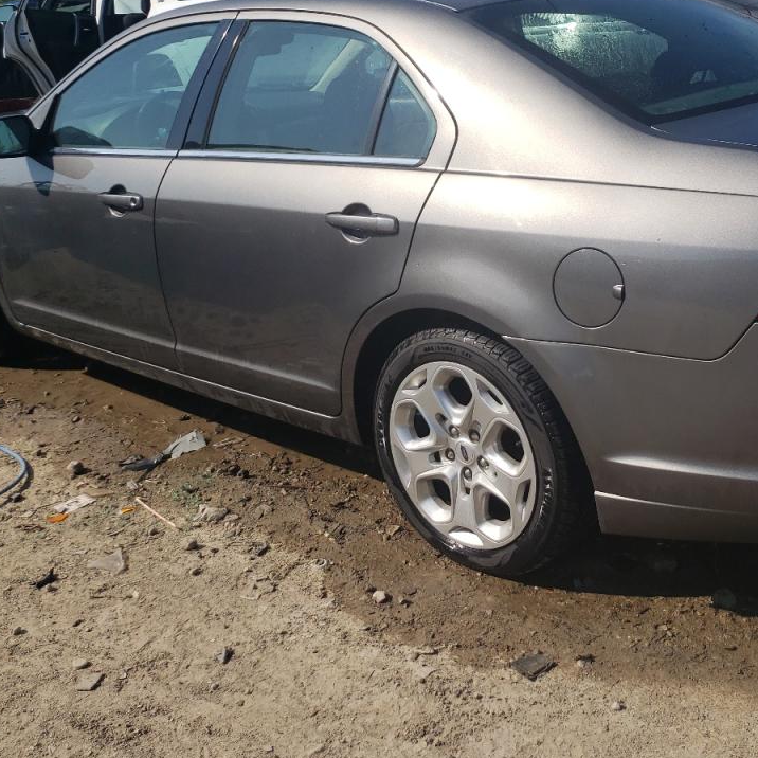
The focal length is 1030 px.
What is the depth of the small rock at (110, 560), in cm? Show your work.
Edges: (88, 568), (123, 552)
Physical size: about 12.0 cm
Size in pixels = sqrt((123 - 88)^2 + (568 - 552)^2) = 38 px
Depth = focal length * physical size / size in pixels = 1030 * 12.0 / 38 = 325.3 cm
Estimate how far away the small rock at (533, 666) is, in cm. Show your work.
Edges: (509, 664), (557, 664)
Physical size: about 12.2 cm
Size in pixels = 557 - 509 = 48 px
Depth = focal length * physical size / size in pixels = 1030 * 12.2 / 48 = 261.8 cm
